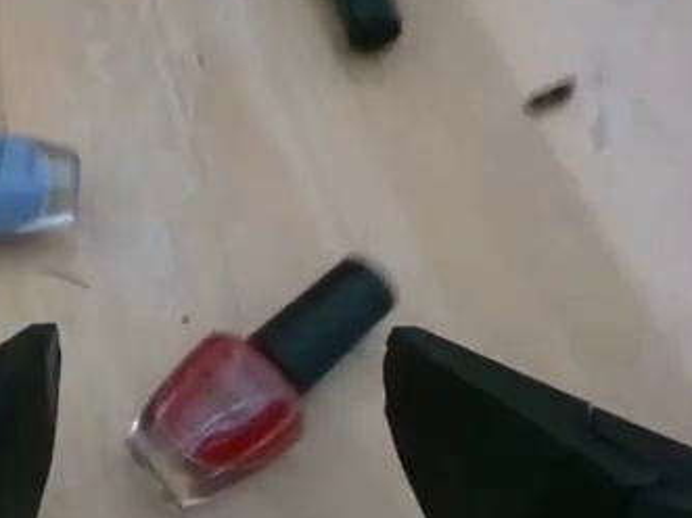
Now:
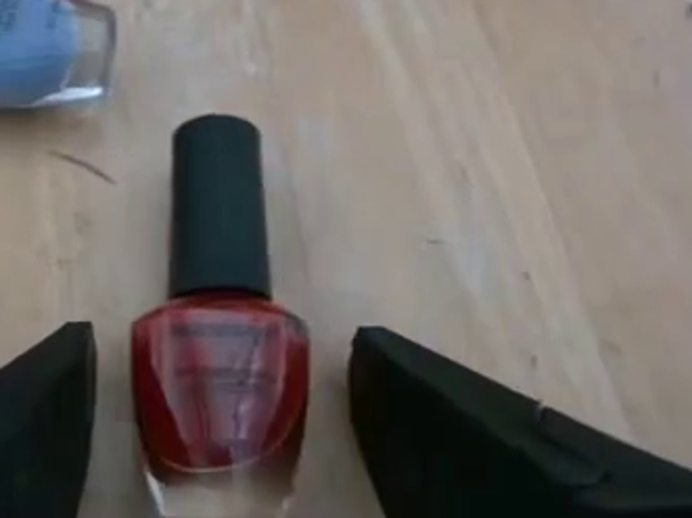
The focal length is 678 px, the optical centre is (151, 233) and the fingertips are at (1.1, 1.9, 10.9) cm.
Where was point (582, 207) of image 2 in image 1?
[455, 275]
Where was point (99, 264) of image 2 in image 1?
[85, 354]
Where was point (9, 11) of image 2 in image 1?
out of view
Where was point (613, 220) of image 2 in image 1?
[479, 283]
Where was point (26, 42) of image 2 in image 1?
[11, 185]
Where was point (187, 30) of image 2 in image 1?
[135, 155]
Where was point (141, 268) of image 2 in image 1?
[117, 354]
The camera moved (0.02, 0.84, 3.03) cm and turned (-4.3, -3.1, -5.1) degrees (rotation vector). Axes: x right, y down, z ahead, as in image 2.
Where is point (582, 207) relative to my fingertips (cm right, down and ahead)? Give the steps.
Match in image 1: (455, 275)
Lens distortion: small
Without the rotation = (455, 275) rotated by (4.3, 3.1, 5.1) degrees = (496, 254)
Shift in x = 496 − 582 = -86 px
Pixels from centre = 496 − 151 = 345 px
Depth = (focal length × move right − pixels from centre × move ahead) / shift = (678 × 0.02 − 345 × 3.03) / (-86) = (13.56 − 1045.35) / (-86) = -1031.79 / (-86) = 12.0 cm
Right of the camera = (x − centre x) × depth / focal length = (582 − 151) × 12.0 / 678 = 7.6 cm
Down from the camera = (y − centre y) × depth / focal length = (207 − 233) × 12.0 / 678 = -0.5 cm
Offset = (right, down, depth) − fingertips = (7.6, -0.5, 12.0) − (1.1, 1.9, 10.9) = (6.5, -2.4, 1.1) cm
Would closing now pinch that exact spot? no
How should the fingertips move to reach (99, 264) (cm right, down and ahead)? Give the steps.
Match in image 1: (85, 354)
Lens distortion: small
Without the rotation = (85, 354) rotated by (4.3, 3.1, 5.1) degrees = (114, 297)
Shift in y = 297 − 264 = 33 px
Pixels from centre = 297 − 233 = 64 px
Depth = (focal length × move down − pixels from centre × move ahead) / shift = (678 × 0.84 − 64 × 3.03) / 33 = (569.52 − 193.92) / 33 = 375.6 / 33 = 11.4 cm
Right of the camera = (x − centre x) × depth / focal length = (99 − 151) × 11.4 / 678 = -0.9 cm
Down from the camera = (y − centre y) × depth / focal length = (264 − 233) × 11.4 / 678 = 0.5 cm
Offset = (right, down, depth) − fingertips = (-0.9, 0.5, 11.4) − (1.1, 1.9, 10.9) = (-2.0, -1.4, 0.5) cm
Would closing now pinch that exact spot? maybe
